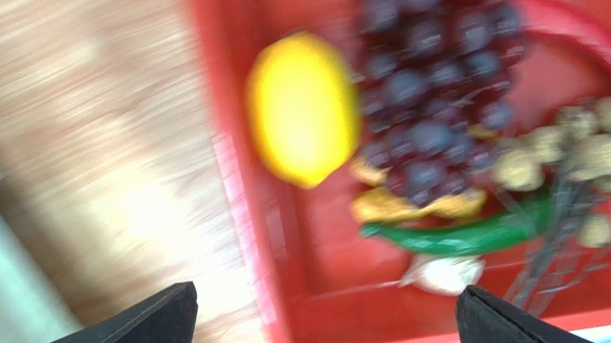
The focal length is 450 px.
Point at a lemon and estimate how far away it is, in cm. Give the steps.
Position in the image: (303, 114)
Edge pixels: (291, 34), (315, 186)
Size in pixels = √((315 - 291)² + (186 - 34)²) = 154 px
Actual size ≈ 9.1 cm
Distance = focal length · actual size / size in pixels = 450 · 9.1 / 154 = 26.6 cm
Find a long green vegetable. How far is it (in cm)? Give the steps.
Position in the image: (495, 234)
Edge pixels: (395, 244), (548, 215)
Size in pixels = √((548 - 395)² + (244 - 215)²) = 156 px
Actual size ≈ 10.3 cm
Distance = focal length · actual size / size in pixels = 450 · 10.3 / 156 = 29.7 cm
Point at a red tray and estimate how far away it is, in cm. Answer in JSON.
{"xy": [347, 320], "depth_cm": 33.7}
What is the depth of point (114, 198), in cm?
34.6
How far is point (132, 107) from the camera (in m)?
0.322
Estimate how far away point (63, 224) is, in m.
0.352
